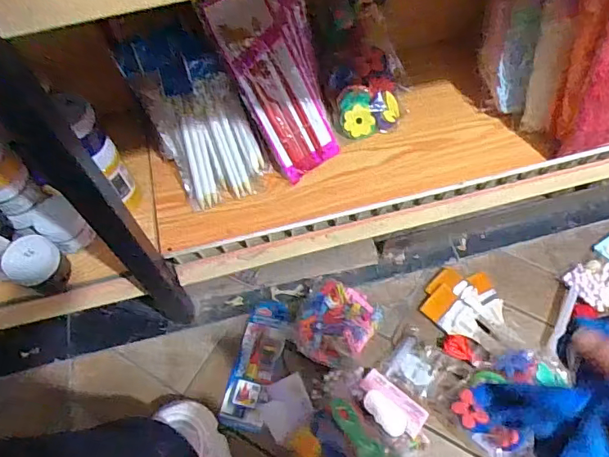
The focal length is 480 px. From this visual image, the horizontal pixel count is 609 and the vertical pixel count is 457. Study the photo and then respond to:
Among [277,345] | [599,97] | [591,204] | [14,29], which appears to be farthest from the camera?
[591,204]

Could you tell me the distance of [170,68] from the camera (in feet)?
1.946

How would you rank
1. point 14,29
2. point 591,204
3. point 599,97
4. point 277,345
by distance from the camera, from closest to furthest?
point 14,29, point 599,97, point 277,345, point 591,204

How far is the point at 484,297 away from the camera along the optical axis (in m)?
0.684

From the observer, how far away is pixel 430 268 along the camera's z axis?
0.726m

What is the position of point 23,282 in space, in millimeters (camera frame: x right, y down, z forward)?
(-336, 65, 573)

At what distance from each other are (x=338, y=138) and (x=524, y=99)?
0.257 m

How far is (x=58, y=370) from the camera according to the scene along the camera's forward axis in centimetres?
69.1

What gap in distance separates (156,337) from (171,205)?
0.621ft

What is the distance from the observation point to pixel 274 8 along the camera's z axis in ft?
1.973

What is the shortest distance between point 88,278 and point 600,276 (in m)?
0.695

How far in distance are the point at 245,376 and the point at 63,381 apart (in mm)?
272

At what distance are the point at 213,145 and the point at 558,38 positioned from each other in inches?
17.53

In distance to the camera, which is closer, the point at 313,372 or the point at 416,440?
the point at 416,440

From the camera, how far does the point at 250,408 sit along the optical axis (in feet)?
2.071

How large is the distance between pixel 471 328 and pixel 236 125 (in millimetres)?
423

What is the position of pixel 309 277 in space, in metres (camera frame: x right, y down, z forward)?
(0.007, 0.073, 0.722)

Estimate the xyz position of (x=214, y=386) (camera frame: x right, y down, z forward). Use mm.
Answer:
(-123, 218, 659)

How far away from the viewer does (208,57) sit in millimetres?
601

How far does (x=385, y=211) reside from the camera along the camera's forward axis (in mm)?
647

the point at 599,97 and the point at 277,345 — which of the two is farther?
the point at 277,345

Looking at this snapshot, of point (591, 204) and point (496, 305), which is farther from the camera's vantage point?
point (591, 204)

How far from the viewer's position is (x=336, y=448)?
1.812ft
